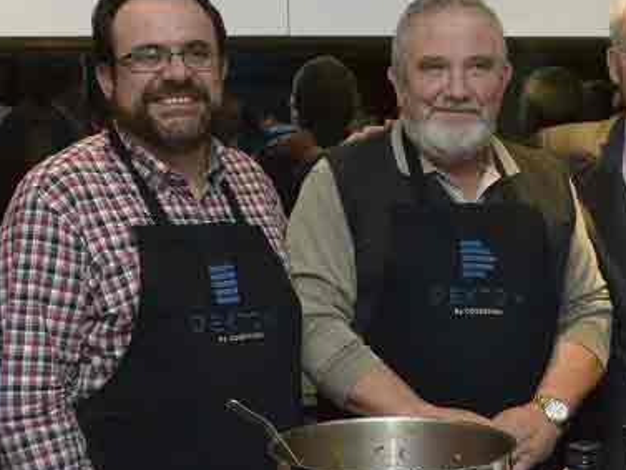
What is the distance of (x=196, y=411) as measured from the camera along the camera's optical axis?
7.81ft

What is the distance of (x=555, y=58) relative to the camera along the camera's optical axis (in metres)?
3.82

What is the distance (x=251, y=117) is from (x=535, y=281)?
1.31 metres

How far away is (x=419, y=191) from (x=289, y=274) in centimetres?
31

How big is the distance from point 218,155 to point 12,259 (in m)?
0.48

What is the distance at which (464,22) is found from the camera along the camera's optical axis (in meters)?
2.76

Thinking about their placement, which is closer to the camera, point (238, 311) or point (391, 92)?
point (238, 311)

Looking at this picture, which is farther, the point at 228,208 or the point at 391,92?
the point at 391,92

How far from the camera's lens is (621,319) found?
289 cm

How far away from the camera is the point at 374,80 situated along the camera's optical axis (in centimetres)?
378

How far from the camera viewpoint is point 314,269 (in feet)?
8.78

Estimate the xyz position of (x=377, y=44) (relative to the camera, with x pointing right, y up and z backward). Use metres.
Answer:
(0.17, 0.50, -3.71)

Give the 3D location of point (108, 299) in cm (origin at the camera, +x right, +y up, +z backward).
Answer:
(-35, -11, -239)

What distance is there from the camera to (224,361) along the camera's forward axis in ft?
7.90

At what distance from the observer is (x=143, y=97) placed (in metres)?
2.54

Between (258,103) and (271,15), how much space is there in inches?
16.6

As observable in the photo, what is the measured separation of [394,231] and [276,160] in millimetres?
1182

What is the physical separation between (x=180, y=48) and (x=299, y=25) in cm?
86

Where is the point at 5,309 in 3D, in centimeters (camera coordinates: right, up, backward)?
(-51, -13, -236)

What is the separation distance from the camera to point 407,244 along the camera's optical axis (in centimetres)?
266

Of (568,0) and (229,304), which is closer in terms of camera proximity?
(229,304)
